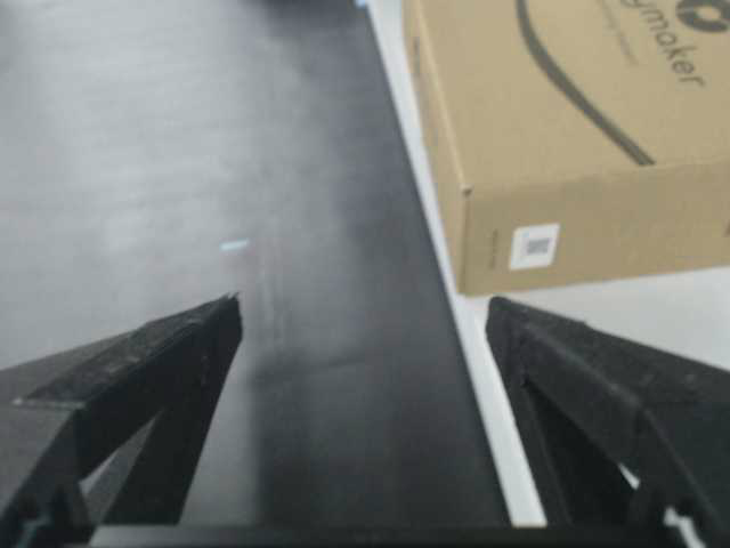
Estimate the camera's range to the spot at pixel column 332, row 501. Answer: 37.9 centimetres
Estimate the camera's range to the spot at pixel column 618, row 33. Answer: 39.0 centimetres
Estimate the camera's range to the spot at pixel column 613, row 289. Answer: 38.3 centimetres
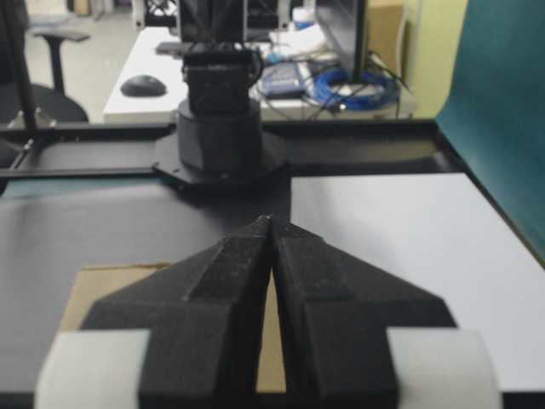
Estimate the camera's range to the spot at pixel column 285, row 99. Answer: 122.5 centimetres
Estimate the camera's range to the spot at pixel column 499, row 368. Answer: 51.2 centimetres
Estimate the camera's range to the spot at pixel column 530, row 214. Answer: 71.3 centimetres
